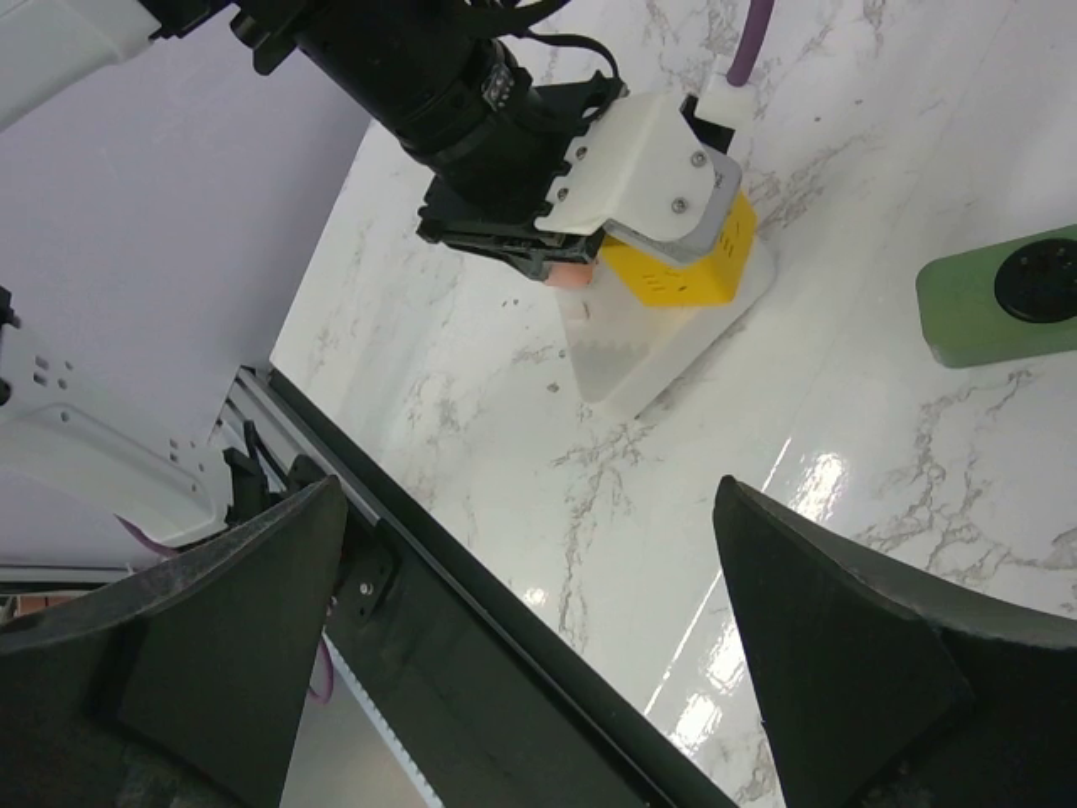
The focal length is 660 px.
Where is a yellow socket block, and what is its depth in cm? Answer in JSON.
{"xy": [709, 281], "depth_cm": 33.2}
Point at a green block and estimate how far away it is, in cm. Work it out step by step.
Pixel: (966, 324)
Endpoints: (994, 247), (1012, 360)
Span in the image = √((1012 − 994)² + (360 − 247)²) = 114 px
True span ≈ 5.1 cm
Distance = focal length × true span ÷ span in the image = 660 × 5.1 ÷ 114 = 29.5 cm
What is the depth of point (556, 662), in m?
0.430
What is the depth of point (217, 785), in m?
0.092
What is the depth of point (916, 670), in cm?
7.1
